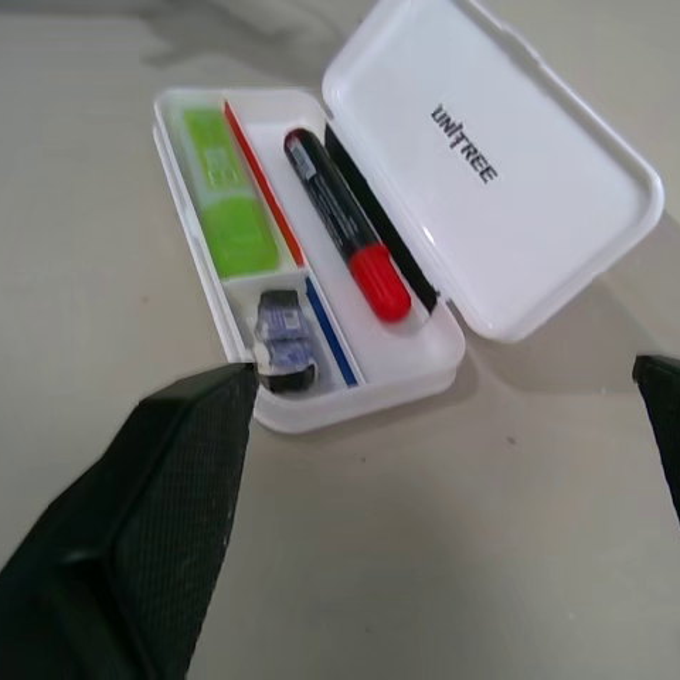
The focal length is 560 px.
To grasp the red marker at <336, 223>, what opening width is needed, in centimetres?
Roughly 1.9 cm.
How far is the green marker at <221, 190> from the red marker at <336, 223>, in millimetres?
Around 53 mm, point to point.
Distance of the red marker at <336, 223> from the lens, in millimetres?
About 257 mm.
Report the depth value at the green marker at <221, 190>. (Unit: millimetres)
The depth is 252 mm.
